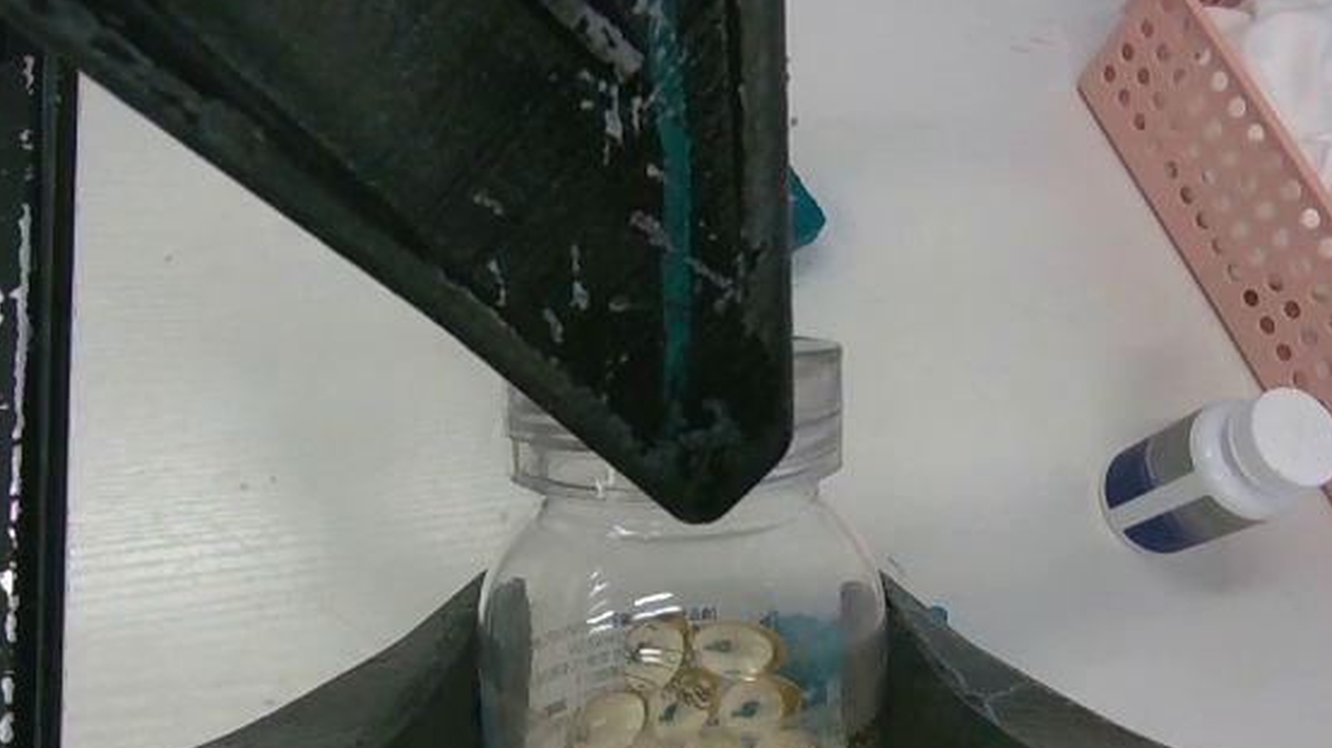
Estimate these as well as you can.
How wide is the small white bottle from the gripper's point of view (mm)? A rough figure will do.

around 48 mm

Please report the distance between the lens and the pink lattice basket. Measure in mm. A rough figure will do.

around 408 mm

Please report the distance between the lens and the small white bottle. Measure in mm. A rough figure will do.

around 352 mm

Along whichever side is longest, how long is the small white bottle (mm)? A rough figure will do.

around 94 mm

